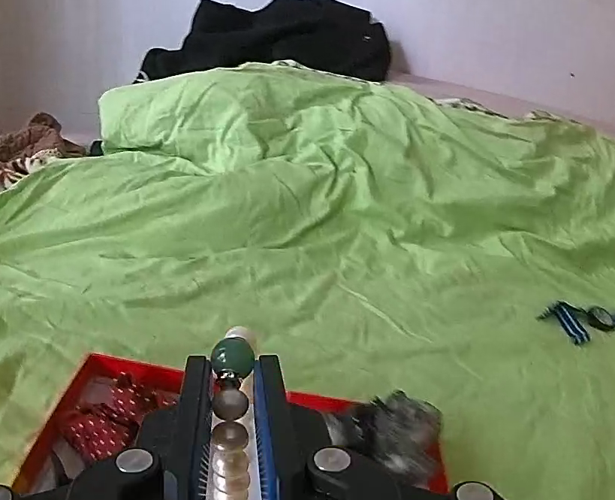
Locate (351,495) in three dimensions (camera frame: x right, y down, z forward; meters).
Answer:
(0.009, 0.042, 0.071)

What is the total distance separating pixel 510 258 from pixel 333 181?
0.828ft

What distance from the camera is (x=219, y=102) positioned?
23.87 inches

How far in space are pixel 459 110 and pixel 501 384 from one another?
392 millimetres

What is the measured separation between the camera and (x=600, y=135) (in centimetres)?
62.4

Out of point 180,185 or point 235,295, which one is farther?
point 180,185

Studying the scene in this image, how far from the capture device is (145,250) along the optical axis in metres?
0.48

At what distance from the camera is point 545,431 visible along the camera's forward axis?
345mm

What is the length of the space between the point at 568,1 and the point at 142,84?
0.82 metres

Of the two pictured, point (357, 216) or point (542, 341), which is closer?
point (542, 341)

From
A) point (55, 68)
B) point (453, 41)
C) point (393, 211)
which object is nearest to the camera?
point (393, 211)

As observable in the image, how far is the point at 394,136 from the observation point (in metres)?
0.60

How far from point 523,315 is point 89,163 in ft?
1.89

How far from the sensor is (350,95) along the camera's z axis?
639mm

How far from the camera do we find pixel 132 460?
75 mm

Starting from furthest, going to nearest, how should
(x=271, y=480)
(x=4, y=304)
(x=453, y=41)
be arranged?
(x=453, y=41)
(x=4, y=304)
(x=271, y=480)

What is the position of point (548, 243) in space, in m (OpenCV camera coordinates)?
(0.331, -0.008, 0.569)

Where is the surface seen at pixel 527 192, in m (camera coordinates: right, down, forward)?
(0.302, -0.077, 0.576)

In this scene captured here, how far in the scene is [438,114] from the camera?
1.991 feet

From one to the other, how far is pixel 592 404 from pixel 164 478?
0.45 meters

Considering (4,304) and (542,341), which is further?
(542,341)

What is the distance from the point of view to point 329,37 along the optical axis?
702 mm

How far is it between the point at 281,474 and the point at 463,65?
0.90 m
